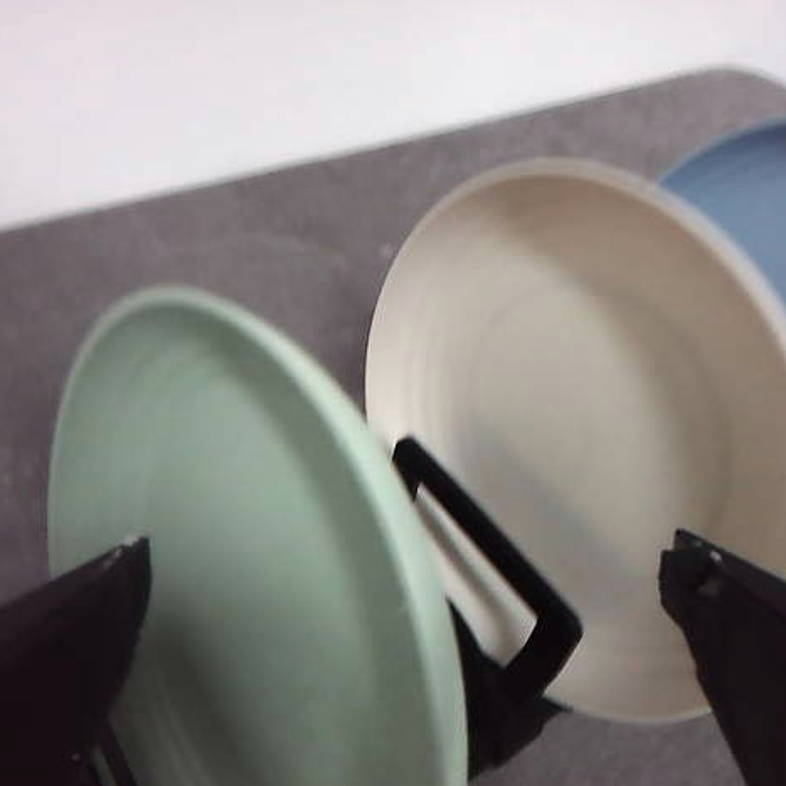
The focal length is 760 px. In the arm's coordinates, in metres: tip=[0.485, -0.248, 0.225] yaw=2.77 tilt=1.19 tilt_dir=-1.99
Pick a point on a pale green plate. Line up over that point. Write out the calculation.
Pale green plate: at (295, 680)
Spot straight below the gripper: (381, 753)
Error right in the picture: about -0.024 m
Error up in the picture: about 0.028 m
Picture right, in the arm's axes = (cos(yaw), sin(yaw)) = (cos(2.77), sin(2.77)) = (-0.932, 0.363)
Picture up, in the arm's axes = (-sin(yaw), cos(yaw)) = (-0.363, -0.932)
Move = error right * picture right + error up * picture up = -0.024 * (-0.932, 0.363) + 0.028 * (-0.363, -0.932) = (0.012, -0.035) m
Target = tip + move = (0.485, -0.248) + (0.012, -0.035) = (0.497, -0.283) m
Distance to move = sqrt(0.012^2 + (-0.035)^2) = 0.037 m
Lined up before moving (within 0.02 m)? 0.037 >= 0.02, so no
